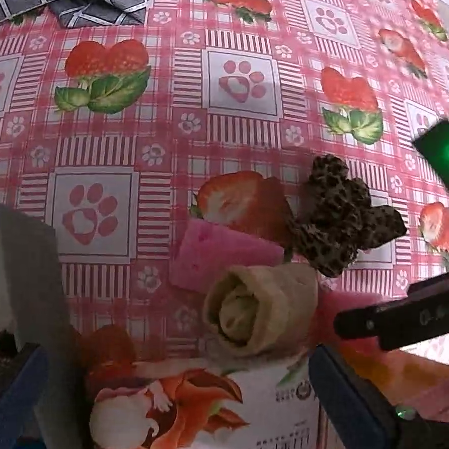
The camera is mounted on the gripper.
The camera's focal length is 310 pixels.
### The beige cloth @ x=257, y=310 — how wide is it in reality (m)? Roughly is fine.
0.05 m

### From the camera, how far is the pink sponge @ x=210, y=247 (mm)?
209 mm

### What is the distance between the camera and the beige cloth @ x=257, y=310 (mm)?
173 mm

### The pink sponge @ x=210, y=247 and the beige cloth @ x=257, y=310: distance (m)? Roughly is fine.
0.06 m

